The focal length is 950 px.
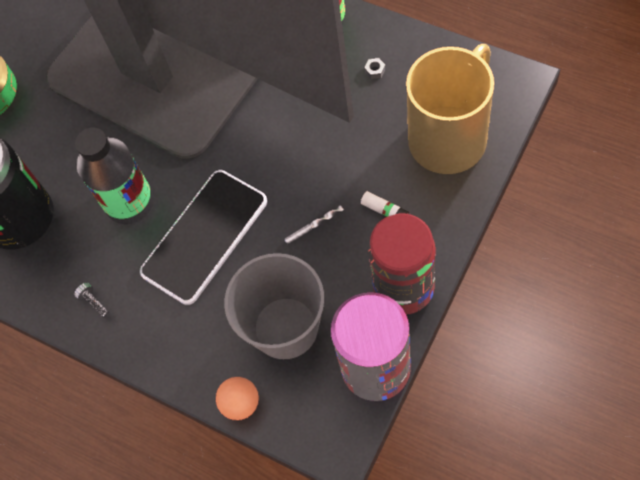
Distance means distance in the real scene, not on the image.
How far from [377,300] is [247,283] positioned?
0.148m

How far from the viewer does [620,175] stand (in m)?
1.861

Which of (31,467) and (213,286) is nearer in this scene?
(213,286)

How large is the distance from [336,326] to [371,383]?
0.234 ft

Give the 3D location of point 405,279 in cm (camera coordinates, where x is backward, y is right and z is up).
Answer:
(-84.0, 7.6, -3.5)

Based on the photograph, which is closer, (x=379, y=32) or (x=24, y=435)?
(x=379, y=32)

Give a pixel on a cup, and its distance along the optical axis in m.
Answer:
(276,304), 0.941 m

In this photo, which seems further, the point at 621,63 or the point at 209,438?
the point at 621,63

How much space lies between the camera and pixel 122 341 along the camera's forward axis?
0.946 m

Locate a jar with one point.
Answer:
(403, 261)

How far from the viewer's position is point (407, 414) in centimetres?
171.0

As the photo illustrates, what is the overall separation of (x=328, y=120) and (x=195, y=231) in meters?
0.190

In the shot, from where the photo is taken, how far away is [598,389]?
169.4cm

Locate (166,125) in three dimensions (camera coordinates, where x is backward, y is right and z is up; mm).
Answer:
(-1033, -168, 125)

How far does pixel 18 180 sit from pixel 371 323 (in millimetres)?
381

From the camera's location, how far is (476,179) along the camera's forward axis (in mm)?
980

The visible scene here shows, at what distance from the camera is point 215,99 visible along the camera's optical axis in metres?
1.041

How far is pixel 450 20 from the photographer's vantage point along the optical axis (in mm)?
2051

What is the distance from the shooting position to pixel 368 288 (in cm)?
94.3
